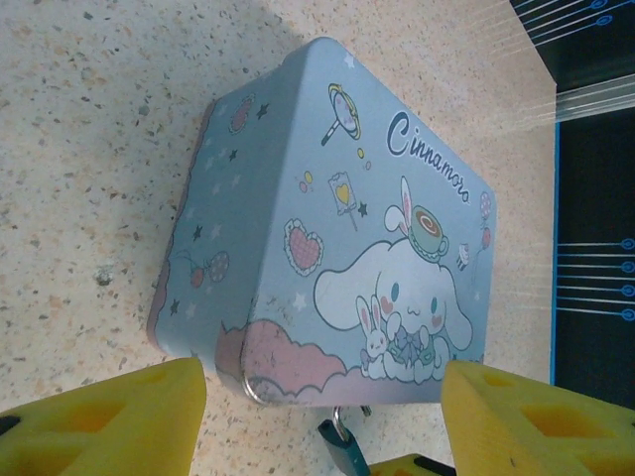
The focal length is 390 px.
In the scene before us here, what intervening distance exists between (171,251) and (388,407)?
20.5 cm

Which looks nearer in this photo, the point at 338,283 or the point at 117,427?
the point at 117,427

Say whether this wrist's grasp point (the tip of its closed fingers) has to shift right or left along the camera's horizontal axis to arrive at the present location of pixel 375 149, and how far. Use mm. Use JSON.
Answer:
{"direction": "right", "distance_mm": 22}

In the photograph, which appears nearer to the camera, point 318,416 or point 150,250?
point 150,250

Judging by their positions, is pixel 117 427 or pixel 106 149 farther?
pixel 106 149

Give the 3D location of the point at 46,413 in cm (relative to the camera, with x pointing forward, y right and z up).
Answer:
(6.5, -4.6, -3.0)

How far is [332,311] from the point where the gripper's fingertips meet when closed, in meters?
0.044

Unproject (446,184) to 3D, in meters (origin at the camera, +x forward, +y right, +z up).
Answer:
(0.199, 0.067, 0.027)

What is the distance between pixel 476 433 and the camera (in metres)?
0.074

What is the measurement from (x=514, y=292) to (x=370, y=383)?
40.5cm

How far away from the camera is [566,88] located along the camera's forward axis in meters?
0.674

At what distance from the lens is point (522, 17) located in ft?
1.746

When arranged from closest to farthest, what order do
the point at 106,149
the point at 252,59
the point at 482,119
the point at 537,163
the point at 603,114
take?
the point at 106,149 → the point at 252,59 → the point at 482,119 → the point at 537,163 → the point at 603,114

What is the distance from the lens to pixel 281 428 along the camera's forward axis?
213 millimetres

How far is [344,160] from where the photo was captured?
143mm

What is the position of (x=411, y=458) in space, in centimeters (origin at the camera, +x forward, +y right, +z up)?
(20.2, 5.0, -11.7)

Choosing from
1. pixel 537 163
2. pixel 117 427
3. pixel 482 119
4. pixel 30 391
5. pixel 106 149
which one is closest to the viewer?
pixel 117 427

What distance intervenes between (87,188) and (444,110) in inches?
12.37

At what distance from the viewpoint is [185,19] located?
180 mm

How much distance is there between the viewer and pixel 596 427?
6.3 centimetres

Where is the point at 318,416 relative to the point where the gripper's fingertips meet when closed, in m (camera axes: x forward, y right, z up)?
(0.141, 0.000, -0.075)

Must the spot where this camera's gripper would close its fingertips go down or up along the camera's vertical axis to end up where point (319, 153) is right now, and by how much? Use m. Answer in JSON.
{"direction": "up", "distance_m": 0.064}

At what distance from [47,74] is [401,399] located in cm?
18.8

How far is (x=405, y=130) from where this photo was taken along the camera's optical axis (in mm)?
171

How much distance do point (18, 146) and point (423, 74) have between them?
303mm

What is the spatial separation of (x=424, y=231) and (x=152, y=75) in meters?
0.141

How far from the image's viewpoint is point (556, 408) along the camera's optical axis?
0.227 ft
